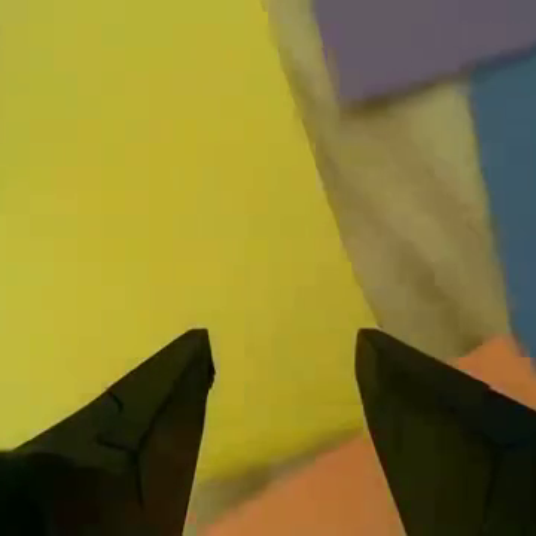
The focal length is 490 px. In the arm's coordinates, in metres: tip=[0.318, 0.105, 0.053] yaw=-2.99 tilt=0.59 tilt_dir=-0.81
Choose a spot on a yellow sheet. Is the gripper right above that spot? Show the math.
Yellow sheet: at (46, 201)
Where the gripper would land: (333, 343)
Error right in the image: about -0.120 m
Error up in the image: about 0.058 m
Image right, in the arm's axes = (cos(yaw), sin(yaw)) = (cos(-2.99), sin(-2.99)) = (-0.989, -0.151)
Image up, in the arm's axes = (-sin(yaw), cos(yaw)) = (0.151, -0.989)
Move = error right * image right + error up * image up = -0.120 * (-0.989, -0.151) + 0.058 * (0.151, -0.989) = (0.127, -0.039) m
Goal = tip + move = (0.318, 0.105) + (0.127, -0.039) = (0.445, 0.066) m
Length of the move = sqrt(0.127^2 + (-0.039)^2) = 0.133 m
Lined up (within 0.02 m)? 0.133 >= 0.02, so no
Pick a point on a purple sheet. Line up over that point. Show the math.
Purple sheet: at (401, 43)
Where the gripper would land: (333, 343)
Error right in the image: about 0.026 m
Error up in the image: about 0.100 m
Image right, in the arm's axes = (cos(yaw), sin(yaw)) = (cos(-2.99), sin(-2.99)) = (-0.989, -0.151)
Image up, in the arm's axes = (-sin(yaw), cos(yaw)) = (0.151, -0.989)
Move = error right * image right + error up * image up = 0.026 * (-0.989, -0.151) + 0.100 * (0.151, -0.989) = (-0.011, -0.103) m
Goal = tip + move = (0.318, 0.105) + (-0.011, -0.103) = (0.307, 0.002) m
Length of the move = sqrt((-0.011)^2 + (-0.103)^2) = 0.104 m
Lined up already (within 0.02 m)? 0.104 >= 0.02, so no
